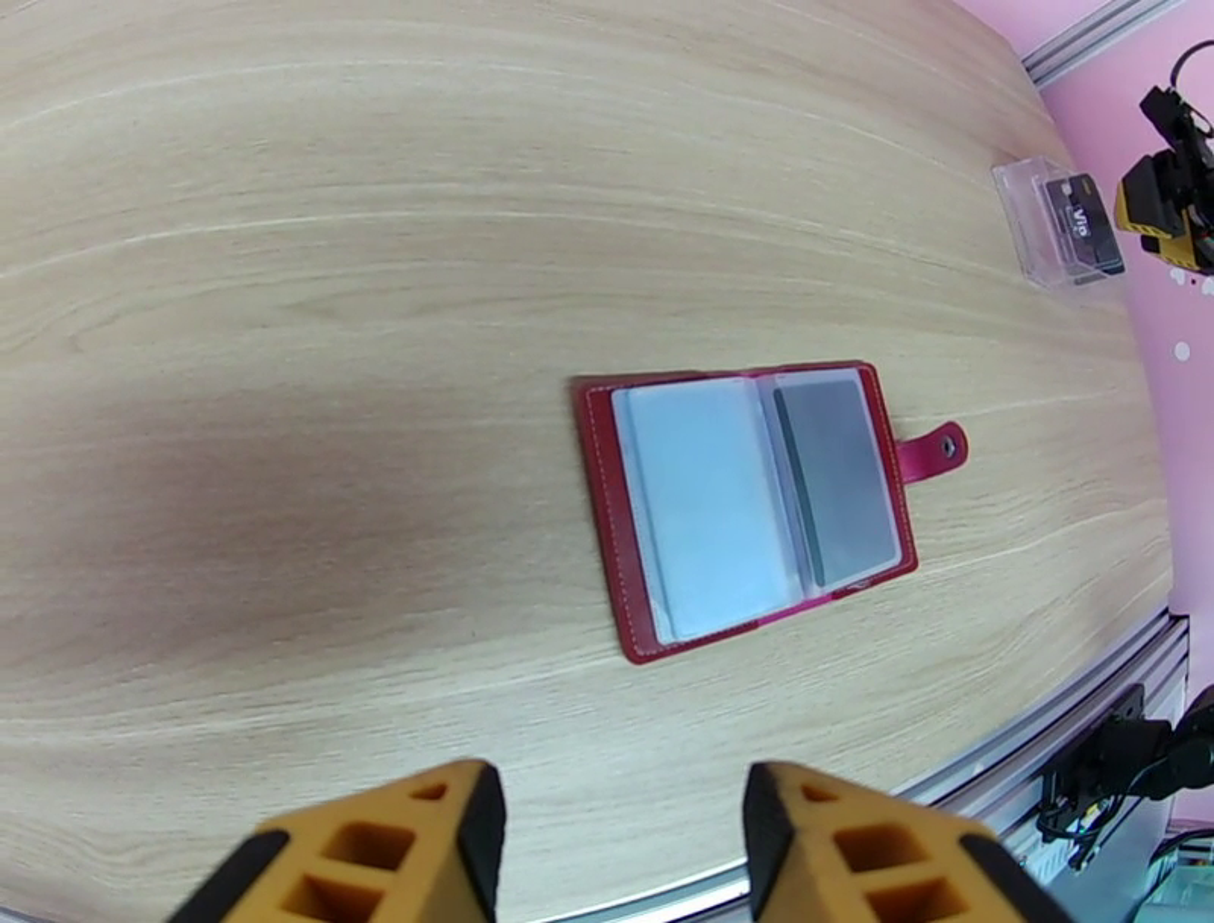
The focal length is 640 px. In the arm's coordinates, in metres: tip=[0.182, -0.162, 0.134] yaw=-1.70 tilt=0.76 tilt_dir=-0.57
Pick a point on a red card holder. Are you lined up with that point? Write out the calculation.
Red card holder: pixel (917, 459)
Spot straight below the gripper: (474, 684)
Offset right in the image ~ 0.202 m
Offset up in the image ~ 0.094 m
Image right, in the arm's axes = (cos(yaw), sin(yaw)) = (cos(-1.70), sin(-1.70)) = (-0.129, -0.992)
Image up, in the arm's axes = (-sin(yaw), cos(yaw)) = (0.992, -0.129)
Move = offset right * image right + offset up * image up = 0.202 * (-0.129, -0.992) + 0.094 * (0.992, -0.129) = (0.067, -0.213) m
Target = tip + move = (0.182, -0.162) + (0.067, -0.213) = (0.249, -0.375) m
Length of the move = sqrt(0.067**2 + (-0.213)**2) = 0.223 m
Lined up (within 0.02 m)? 0.223 >= 0.02, so no
